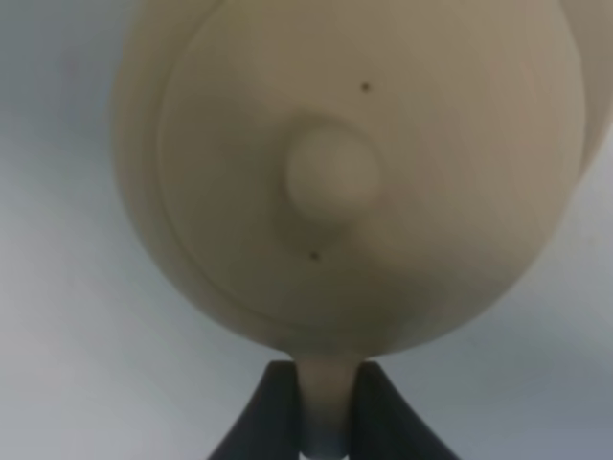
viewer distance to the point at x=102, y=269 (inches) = 7.9
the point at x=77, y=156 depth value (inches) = 7.0
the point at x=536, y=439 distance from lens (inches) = 8.5
